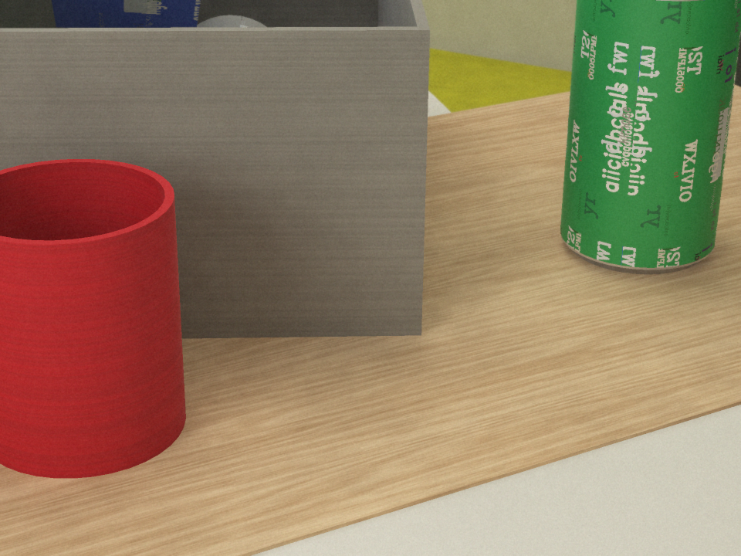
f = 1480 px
How much farther from the camera is the surface at (221,4) than the surface at (156,218)? Round it.
12 inches
How far into the scene is the surface at (711,162), counting from the camera? Round it.
24 inches
The surface at (270,431) vs the surface at (688,316), which is nearer the lens?
The surface at (270,431)
Would you say the surface at (196,358) lies more than 10 inches from where the camera is?
Yes
